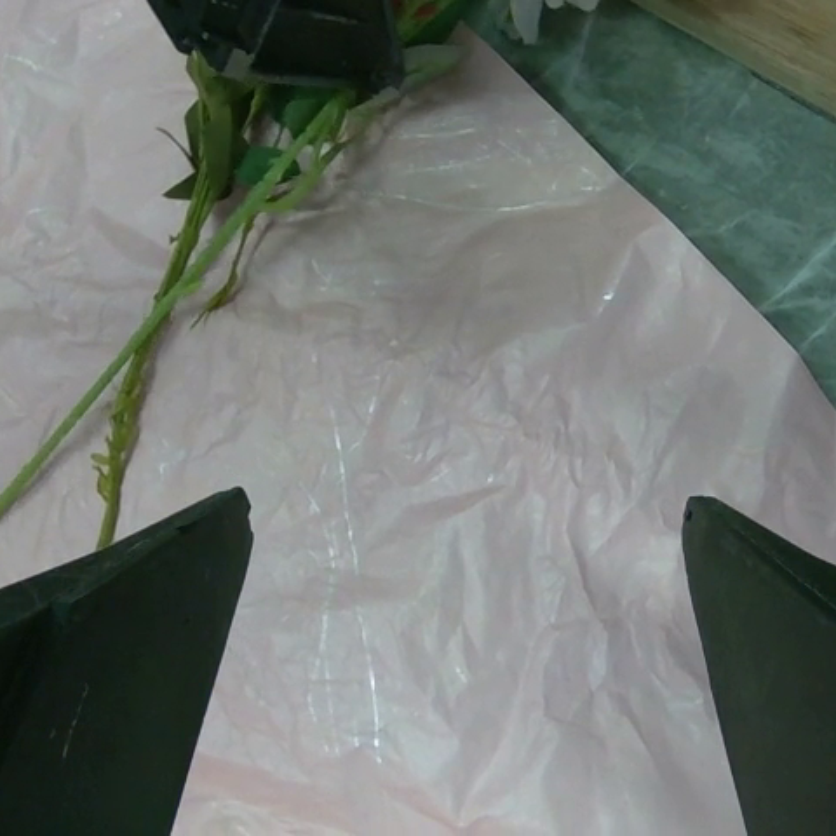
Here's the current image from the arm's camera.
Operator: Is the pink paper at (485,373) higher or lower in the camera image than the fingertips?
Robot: The pink paper at (485,373) is higher in the camera image.
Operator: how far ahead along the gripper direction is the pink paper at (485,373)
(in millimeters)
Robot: Still 126 millimeters.
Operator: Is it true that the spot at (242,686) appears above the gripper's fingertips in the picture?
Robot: No.
